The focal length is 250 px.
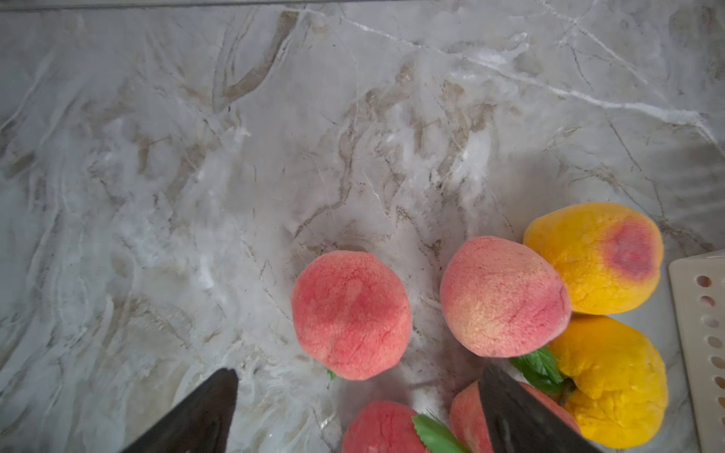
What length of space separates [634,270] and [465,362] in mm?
117

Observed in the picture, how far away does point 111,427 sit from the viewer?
0.566 ft

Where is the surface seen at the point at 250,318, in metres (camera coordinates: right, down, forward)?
(-0.078, 0.056, 0.184)

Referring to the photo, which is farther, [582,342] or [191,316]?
[191,316]

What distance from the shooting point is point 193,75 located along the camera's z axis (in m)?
0.19

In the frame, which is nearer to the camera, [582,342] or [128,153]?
[582,342]

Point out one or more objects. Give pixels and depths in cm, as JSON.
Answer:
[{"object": "pink peach", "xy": [351, 316], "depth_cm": 12.7}]

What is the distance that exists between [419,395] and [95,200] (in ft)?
0.88

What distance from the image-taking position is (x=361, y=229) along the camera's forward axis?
0.637 feet

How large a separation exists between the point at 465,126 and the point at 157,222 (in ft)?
0.79

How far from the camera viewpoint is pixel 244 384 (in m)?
0.18

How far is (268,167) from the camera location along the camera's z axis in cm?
18.9

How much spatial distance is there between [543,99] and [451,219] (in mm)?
126

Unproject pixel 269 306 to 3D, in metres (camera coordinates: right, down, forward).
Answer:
(-0.065, 0.048, 0.185)

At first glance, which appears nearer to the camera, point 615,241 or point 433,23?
point 615,241

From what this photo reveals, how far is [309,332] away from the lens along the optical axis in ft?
0.43

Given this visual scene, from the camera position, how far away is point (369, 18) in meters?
0.20

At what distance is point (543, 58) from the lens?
215 millimetres
